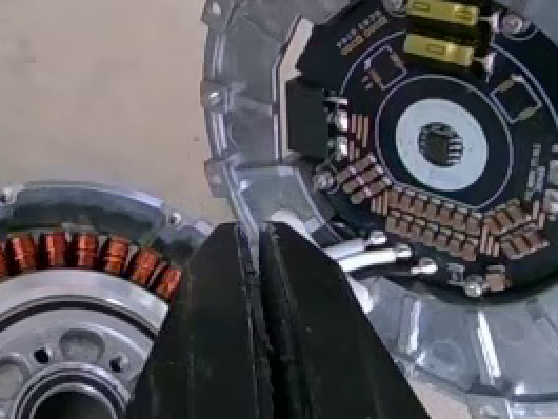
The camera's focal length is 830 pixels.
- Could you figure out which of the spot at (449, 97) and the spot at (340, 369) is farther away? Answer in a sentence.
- That would be the spot at (449, 97).
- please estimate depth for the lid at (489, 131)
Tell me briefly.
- Approximately 4.3 inches.
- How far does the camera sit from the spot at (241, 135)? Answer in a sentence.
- The depth is 5.1 inches.
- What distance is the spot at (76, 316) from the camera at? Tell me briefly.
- 5.3 inches from the camera.
